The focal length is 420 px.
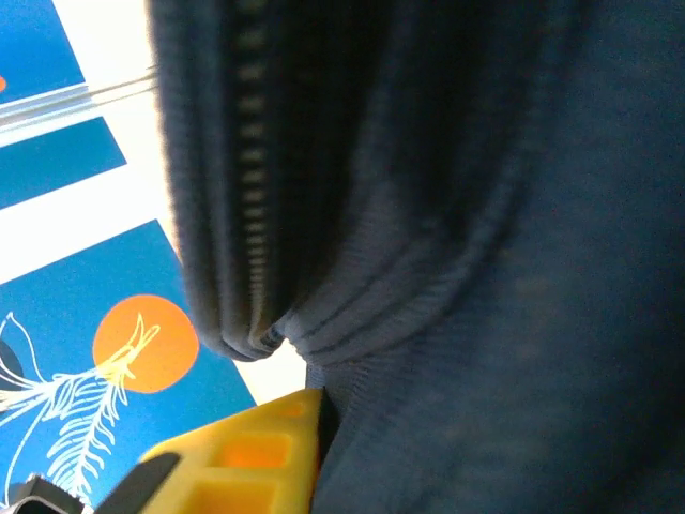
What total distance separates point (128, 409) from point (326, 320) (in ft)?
2.40

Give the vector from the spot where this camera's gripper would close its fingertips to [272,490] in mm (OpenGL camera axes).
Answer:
(-11, 2, 37)

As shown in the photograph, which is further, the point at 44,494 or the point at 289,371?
the point at 289,371

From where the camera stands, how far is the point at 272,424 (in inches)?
2.84

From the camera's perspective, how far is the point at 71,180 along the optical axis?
71.1 centimetres

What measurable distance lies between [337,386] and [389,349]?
0.070 ft

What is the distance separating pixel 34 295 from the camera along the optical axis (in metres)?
0.66

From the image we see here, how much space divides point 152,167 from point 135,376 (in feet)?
1.20

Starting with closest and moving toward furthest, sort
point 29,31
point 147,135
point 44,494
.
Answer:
point 44,494 < point 29,31 < point 147,135

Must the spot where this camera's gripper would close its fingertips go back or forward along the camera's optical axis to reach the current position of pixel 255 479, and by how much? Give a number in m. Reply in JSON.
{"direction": "back", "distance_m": 0.036}

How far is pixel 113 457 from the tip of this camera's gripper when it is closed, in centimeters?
72.2

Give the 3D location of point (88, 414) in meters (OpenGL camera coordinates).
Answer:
(-0.396, -0.248, -0.655)

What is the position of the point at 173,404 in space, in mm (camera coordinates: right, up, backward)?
(-279, -246, -700)

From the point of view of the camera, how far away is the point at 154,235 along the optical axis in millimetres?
739

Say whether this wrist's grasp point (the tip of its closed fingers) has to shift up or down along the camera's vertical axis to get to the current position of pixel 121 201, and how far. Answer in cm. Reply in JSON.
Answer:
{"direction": "up", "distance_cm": 13.0}

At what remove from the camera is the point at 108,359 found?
2.229 feet

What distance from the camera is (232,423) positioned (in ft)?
0.24

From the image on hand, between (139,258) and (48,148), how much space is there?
0.786 ft

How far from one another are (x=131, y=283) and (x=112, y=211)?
0.13 meters

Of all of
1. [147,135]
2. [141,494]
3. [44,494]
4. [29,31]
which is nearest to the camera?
[141,494]

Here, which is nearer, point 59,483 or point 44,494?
point 44,494

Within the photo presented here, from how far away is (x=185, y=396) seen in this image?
2.322 feet

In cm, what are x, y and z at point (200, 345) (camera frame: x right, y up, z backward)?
(-24.4, -15.4, -73.2)

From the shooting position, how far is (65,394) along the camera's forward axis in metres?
0.65

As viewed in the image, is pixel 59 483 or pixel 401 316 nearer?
pixel 401 316

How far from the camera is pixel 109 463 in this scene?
25.64 inches

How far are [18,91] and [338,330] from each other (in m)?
0.82
